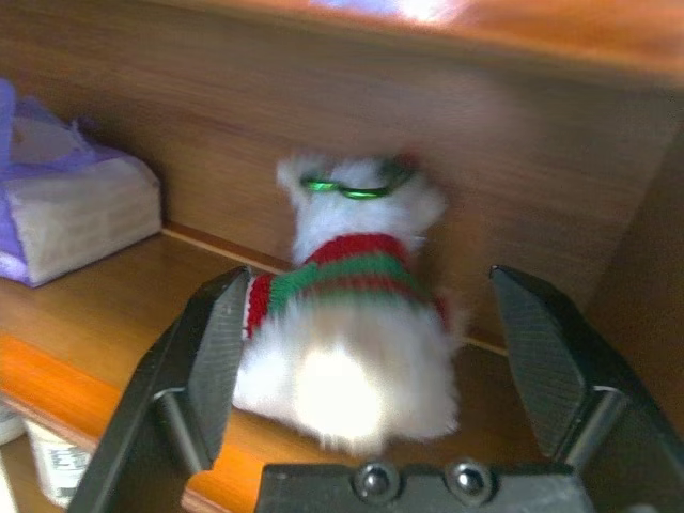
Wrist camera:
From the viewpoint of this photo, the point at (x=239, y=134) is 0.296 metres away.
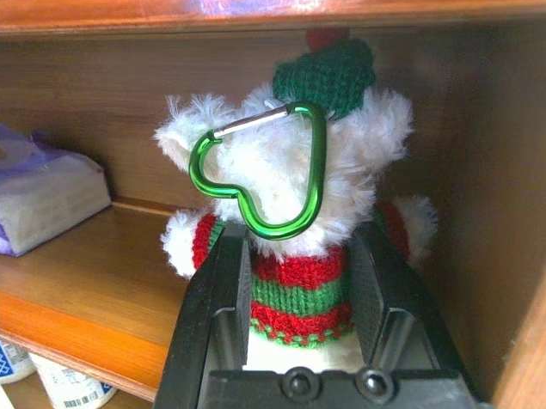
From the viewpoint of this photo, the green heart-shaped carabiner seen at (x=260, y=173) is 0.090 metres away.
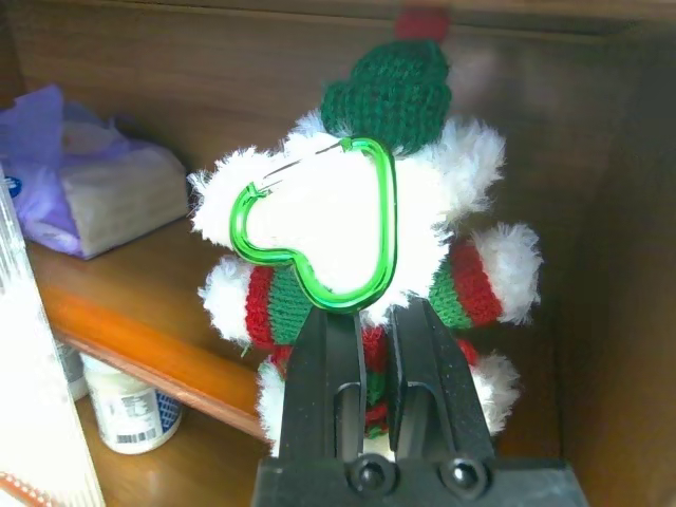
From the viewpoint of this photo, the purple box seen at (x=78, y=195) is 0.298 metres away.
